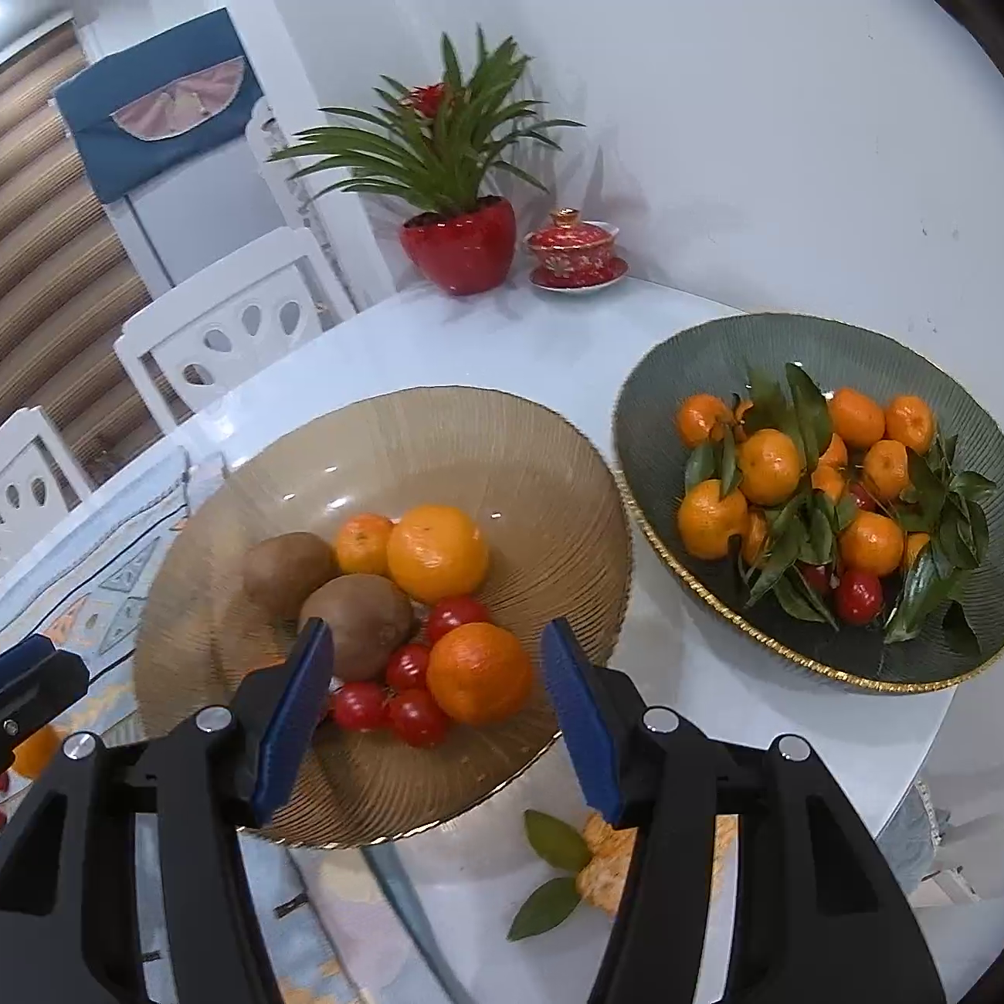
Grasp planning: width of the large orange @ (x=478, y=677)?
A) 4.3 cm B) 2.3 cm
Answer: A) 4.3 cm
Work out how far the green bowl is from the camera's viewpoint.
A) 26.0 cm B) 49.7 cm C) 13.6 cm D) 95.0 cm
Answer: A) 26.0 cm
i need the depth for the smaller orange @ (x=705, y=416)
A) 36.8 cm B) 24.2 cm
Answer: B) 24.2 cm
